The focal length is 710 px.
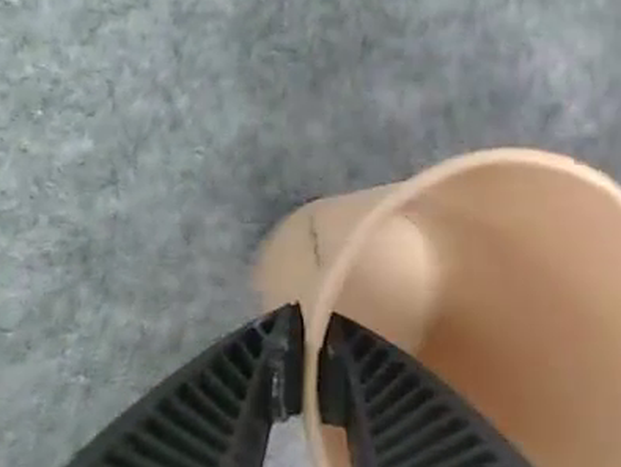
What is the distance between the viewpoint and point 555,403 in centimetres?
16.5

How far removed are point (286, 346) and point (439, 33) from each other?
0.472 feet

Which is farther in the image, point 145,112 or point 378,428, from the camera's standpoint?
point 145,112

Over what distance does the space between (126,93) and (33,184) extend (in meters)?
0.03

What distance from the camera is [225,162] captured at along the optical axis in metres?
0.20

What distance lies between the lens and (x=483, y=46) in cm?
23.2

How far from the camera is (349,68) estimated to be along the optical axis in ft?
0.71

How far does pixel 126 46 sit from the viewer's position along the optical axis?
198 mm

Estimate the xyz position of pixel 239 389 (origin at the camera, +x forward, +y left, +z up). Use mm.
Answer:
(113, 11, -24)

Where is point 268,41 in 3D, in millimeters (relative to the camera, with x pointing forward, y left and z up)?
(210, 13, 57)

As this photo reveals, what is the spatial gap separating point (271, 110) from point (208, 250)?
1.77 inches

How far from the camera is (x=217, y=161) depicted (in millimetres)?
203

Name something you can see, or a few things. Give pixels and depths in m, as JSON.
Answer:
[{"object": "grey carpet", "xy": [47, 41], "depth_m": 0.192}, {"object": "paper cup", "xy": [521, 308], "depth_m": 0.182}]

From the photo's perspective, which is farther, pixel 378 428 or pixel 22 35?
pixel 22 35

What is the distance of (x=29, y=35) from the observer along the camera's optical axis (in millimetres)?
191

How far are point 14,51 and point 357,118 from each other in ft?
0.31

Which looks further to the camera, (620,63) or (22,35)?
(620,63)

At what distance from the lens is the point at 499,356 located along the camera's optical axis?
0.614ft
